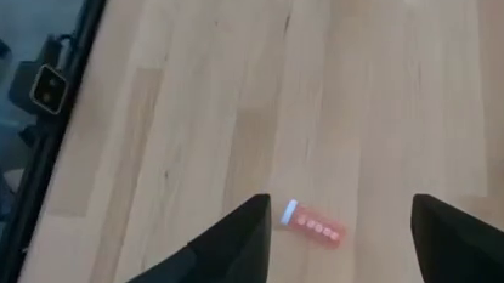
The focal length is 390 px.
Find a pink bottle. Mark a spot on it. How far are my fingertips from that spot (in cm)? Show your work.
Where the fingertips would meet: at (339, 207), depth: about 10.9 cm
Pink bottle: at (305, 221), depth: about 40.9 cm
Ahead = object depth - fingertip depth = 40.9 - 10.9 = 30.0 cm
Right of the fingertips: about -0.6 cm
Down from the fingertips: about 6.6 cm
Total distance = sqrt(ahead^2 + right^2 + down^2) = sqrt(30.0^2 + (-0.6)^2 + 6.6^2) = 30.7 cm
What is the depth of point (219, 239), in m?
0.074
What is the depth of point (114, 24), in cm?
49.0
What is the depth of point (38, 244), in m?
0.401
